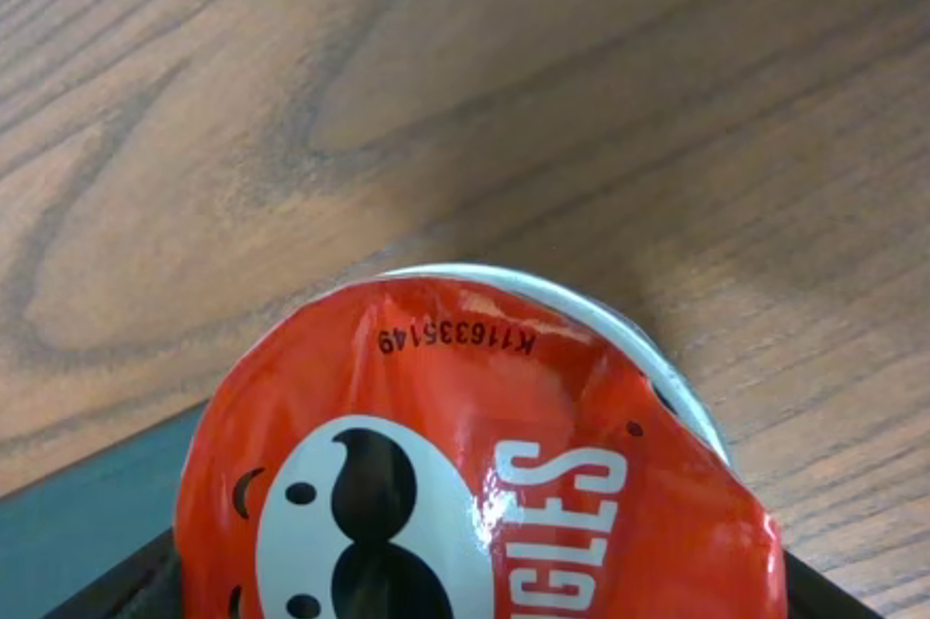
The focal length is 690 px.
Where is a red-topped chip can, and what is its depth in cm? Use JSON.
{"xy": [475, 530], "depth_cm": 7.5}
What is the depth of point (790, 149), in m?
0.156
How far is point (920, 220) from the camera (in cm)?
14.9
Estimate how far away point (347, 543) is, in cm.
7.7
